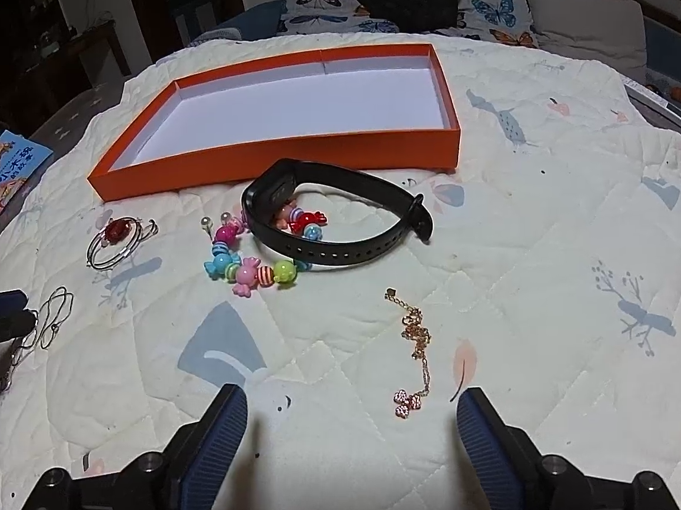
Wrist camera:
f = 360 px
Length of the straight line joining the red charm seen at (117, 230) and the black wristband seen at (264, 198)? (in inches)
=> Just about 5.4 in.
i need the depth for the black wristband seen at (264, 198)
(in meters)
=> I'd say 0.185 m.
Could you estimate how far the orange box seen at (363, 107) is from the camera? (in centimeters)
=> The depth is 27.8 cm.
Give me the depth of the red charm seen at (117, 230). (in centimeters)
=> Depth: 22.9 cm.
